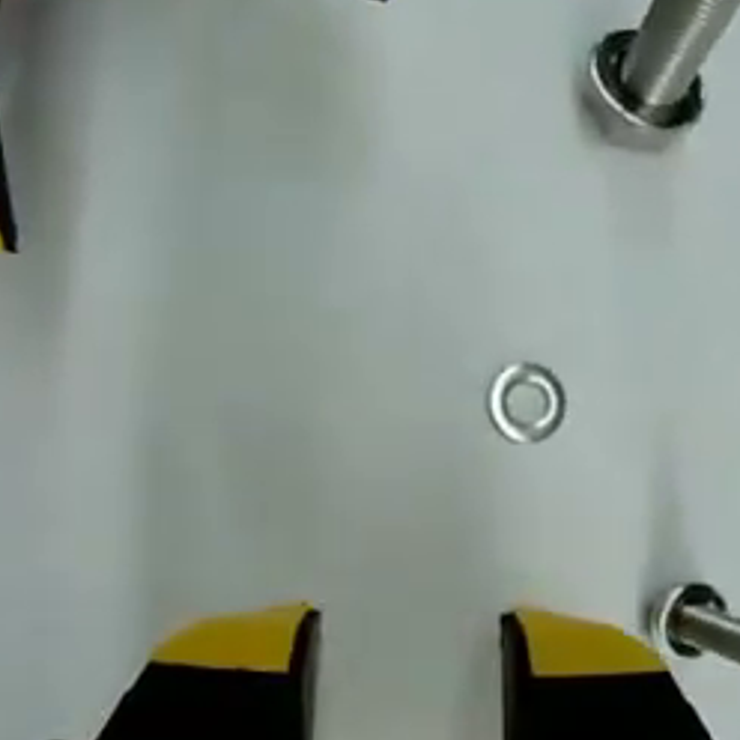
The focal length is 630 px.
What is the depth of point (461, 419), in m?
0.152
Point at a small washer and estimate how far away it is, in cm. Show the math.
Pixel: (523, 383)
Opposite edges: (525, 362), (525, 443)
Span in pixels = 443 - 362 = 81 px
Actual span: about 2.0 cm
Distance = focal length * actual span / span in pixels = 630 * 2.0 / 81 = 15.6 cm
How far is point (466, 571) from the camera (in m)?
0.143
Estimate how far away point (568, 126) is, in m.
0.170
